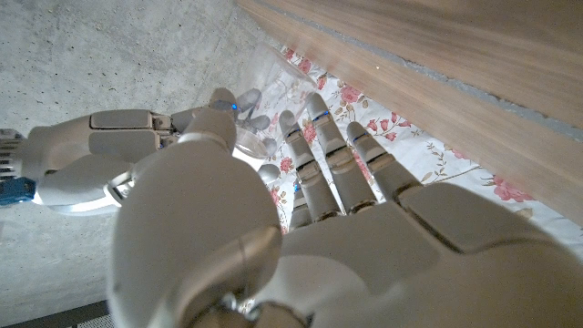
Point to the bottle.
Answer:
[253,141]

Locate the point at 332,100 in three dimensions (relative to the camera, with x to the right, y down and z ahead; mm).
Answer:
(134, -187, 600)

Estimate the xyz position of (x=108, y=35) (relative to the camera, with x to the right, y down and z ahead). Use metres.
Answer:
(-0.466, -0.323, 0.530)

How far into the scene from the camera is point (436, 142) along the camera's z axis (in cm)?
41.8

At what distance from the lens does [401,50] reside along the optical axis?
0.687 ft

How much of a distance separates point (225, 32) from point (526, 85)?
751 millimetres

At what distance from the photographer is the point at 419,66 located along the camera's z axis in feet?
0.694

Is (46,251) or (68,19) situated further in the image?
(46,251)

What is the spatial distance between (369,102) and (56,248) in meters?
1.239

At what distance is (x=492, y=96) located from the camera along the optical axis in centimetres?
17.1

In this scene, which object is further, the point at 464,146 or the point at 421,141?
the point at 421,141

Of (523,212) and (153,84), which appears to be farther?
(153,84)

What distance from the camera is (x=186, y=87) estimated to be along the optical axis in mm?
714

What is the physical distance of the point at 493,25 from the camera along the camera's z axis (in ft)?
0.383

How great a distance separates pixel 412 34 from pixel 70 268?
136.9cm

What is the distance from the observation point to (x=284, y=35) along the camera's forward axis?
56.1 cm

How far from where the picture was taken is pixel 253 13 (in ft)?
1.948

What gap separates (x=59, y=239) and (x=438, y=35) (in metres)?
1.228
